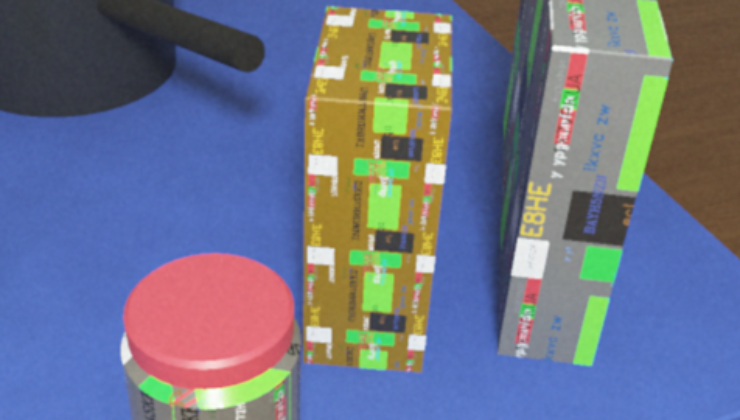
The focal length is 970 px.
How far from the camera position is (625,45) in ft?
1.38

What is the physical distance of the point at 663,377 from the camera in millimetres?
522

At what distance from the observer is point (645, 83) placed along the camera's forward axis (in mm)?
422

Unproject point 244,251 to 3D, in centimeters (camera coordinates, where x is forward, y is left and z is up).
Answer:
(59.0, 7.6, -2.5)

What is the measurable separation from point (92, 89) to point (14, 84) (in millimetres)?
53

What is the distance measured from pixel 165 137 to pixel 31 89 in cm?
10.1

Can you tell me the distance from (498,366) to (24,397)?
24.7 centimetres

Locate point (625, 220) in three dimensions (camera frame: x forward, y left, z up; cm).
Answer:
(46.6, -12.3, -0.5)

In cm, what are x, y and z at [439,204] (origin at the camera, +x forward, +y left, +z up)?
(44.8, -3.2, 0.2)

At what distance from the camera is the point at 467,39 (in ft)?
2.73

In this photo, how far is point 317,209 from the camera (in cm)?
45.4

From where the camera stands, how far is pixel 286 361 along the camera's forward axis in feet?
1.24

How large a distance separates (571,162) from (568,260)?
0.06 m

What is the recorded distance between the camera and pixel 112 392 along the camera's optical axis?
1.620 ft

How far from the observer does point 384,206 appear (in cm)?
45.1

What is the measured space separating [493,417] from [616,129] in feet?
0.52

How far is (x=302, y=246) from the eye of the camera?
0.60 meters
